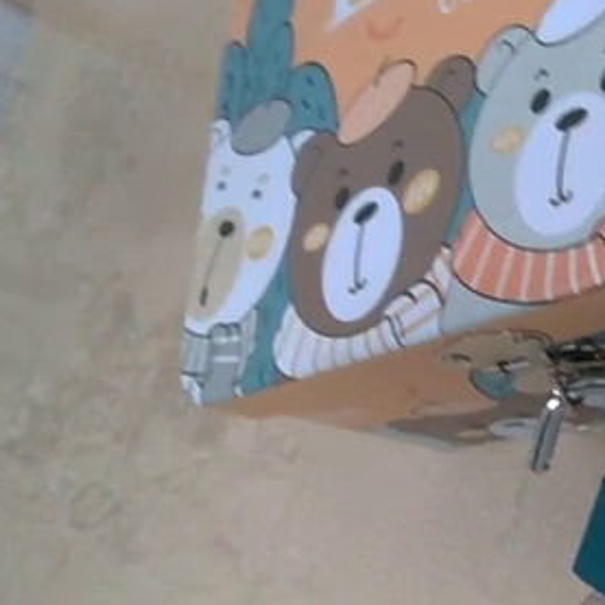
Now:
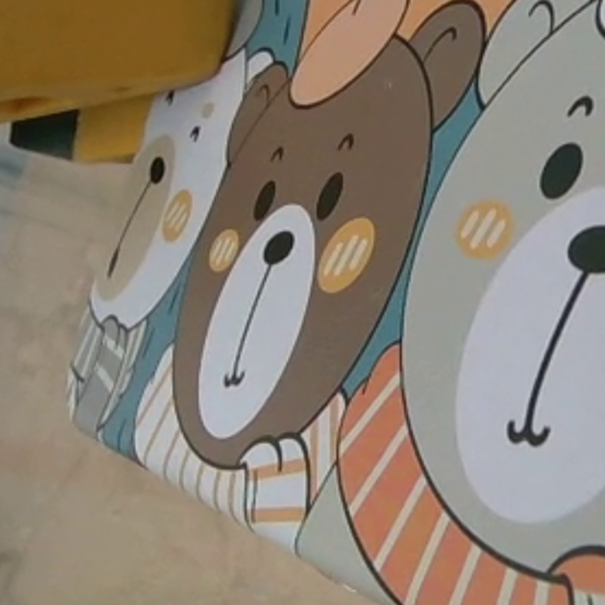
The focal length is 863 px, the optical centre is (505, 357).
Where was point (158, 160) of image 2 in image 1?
[225, 223]
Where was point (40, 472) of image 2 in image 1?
[14, 590]
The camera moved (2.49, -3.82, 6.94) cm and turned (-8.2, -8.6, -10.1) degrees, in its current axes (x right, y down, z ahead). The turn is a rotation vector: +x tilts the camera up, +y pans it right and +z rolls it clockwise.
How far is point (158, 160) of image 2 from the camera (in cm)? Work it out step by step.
In image 1: (225, 223)
Lens distortion: small
Corrected for the turn = (225, 223) rotated by (8.2, 8.6, 10.1) degrees = (393, 64)
Disparity in x = 393 - 158 = 235 px
Pixels from centre = 393 - 505 = -112 px
Depth = (focal length * move right - pixels from centre * move ahead) / disparity = (863 * 2.49 - (-112) * 6.94) / 235 = (2148.87 - (-777.28)) / 235 = 2926.15 / 235 = 12.5 cm
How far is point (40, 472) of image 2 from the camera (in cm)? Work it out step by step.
In image 1: (14, 590)
Lens distortion: small
Corrected for the turn = (14, 590) rotated by (8.2, 8.6, 10.1) degrees = (161, 380)
Disparity in x = 161 - 40 = 121 px
Pixels from centre = 161 - 505 = -344 px
Depth = (focal length * move right - pixels from centre * move ahead) / disparity = (863 * 2.49 - (-344) * 6.94) / 121 = (2148.87 - (-2387.36)) / 121 = 4536.23 / 121 = 37.5 cm
